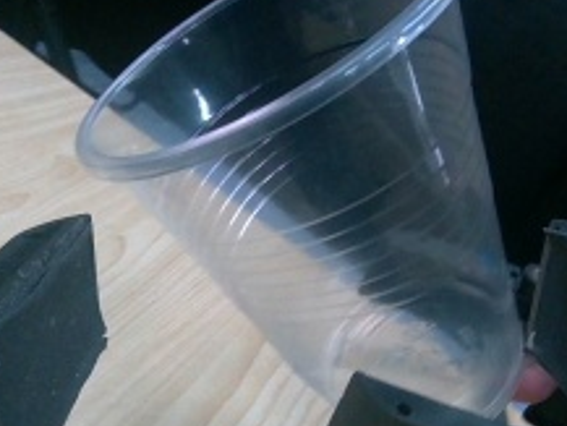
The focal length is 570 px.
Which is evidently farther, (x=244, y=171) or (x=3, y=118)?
(x=3, y=118)

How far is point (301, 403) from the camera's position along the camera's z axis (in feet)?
1.020

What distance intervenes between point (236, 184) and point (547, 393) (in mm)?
129

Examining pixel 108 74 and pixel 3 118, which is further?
pixel 108 74

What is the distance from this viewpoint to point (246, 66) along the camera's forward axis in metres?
0.132

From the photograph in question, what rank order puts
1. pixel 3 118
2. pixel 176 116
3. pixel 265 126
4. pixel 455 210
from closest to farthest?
1. pixel 265 126
2. pixel 455 210
3. pixel 176 116
4. pixel 3 118

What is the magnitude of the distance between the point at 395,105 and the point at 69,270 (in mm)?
55

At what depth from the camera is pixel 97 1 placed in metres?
1.385

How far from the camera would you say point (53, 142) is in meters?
0.391

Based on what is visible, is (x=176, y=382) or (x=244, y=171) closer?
(x=244, y=171)

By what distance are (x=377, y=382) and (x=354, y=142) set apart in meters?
0.060

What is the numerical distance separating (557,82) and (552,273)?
98.9 centimetres

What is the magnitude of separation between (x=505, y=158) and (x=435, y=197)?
1024 mm

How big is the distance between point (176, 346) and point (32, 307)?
236 millimetres

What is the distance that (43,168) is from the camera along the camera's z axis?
0.365 m

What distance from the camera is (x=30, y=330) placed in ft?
0.244

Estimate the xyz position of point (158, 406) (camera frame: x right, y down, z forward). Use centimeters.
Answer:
(-6.1, 9.3, 26.9)

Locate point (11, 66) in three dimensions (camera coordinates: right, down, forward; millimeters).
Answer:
(-214, -115, 442)

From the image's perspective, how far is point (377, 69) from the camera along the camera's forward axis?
74 mm

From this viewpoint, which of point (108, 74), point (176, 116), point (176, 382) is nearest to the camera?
point (176, 116)

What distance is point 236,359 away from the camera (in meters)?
0.315

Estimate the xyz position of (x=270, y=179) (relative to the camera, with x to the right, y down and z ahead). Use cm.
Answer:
(-0.2, -0.5, 8.0)

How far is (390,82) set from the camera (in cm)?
7.6
